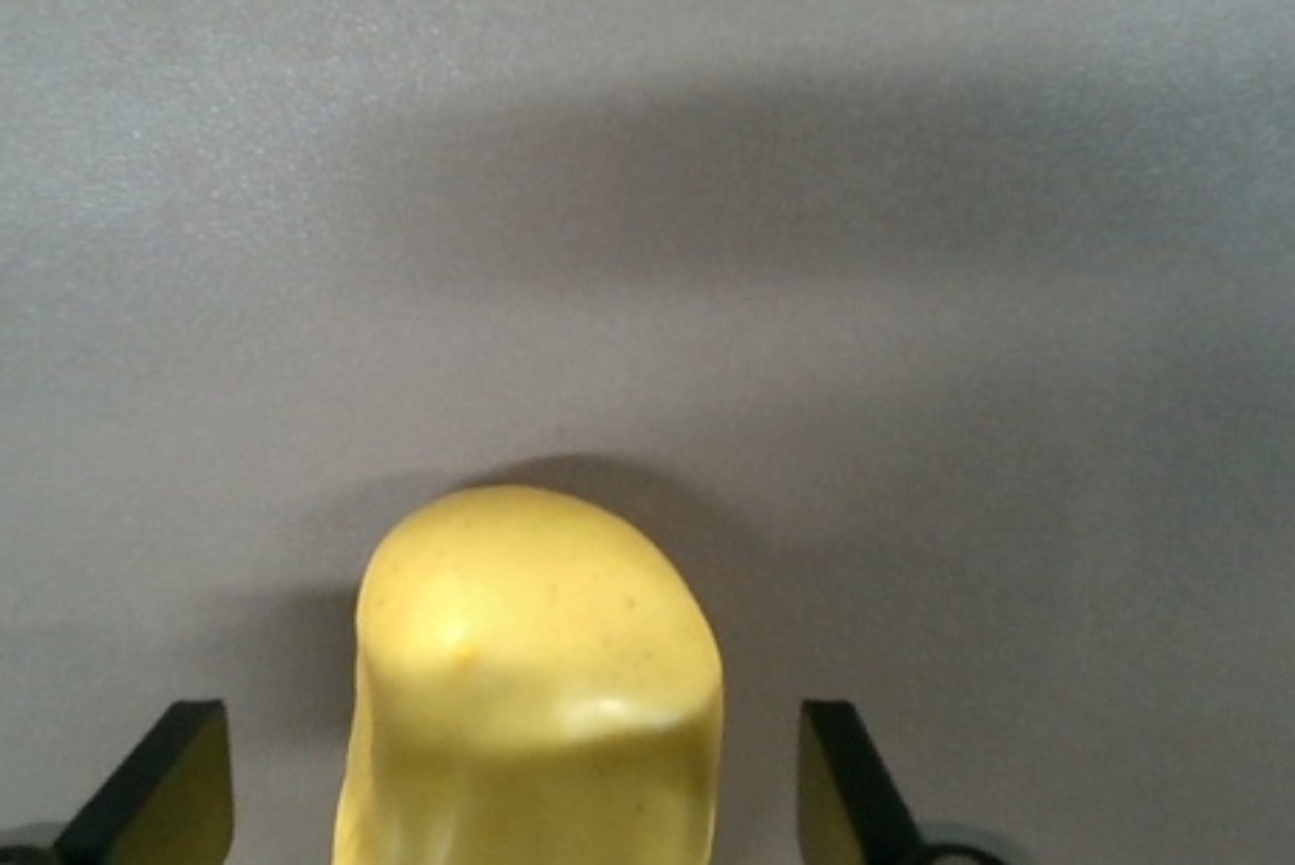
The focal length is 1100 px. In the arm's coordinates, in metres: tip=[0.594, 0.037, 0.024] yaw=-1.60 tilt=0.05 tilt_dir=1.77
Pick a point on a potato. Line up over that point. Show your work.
Potato: at (522, 755)
Where the gripper would land: (514, 784)
Offset right in the picture ~ 0.004 m
Offset up in the picture ~ 0.019 m
Picture right, in the arm's axes = (cos(yaw), sin(yaw)) = (cos(-1.60), sin(-1.60)) = (-0.029, -1.000)
Picture up, in the arm's axes = (-sin(yaw), cos(yaw)) = (1.000, -0.029)
Move = offset right * picture right + offset up * picture up = 0.004 * (-0.029, -1.000) + 0.019 * (1.000, -0.029) = (0.019, -0.005) m
New position = tip + move = (0.594, 0.037) + (0.019, -0.005) = (0.613, 0.032) m
Distance to move = sqrt(0.019**2 + (-0.005)**2) = 0.01965 m
Lined up before moving (within 0.02 m)? 0.01965 < 0.02, so yes
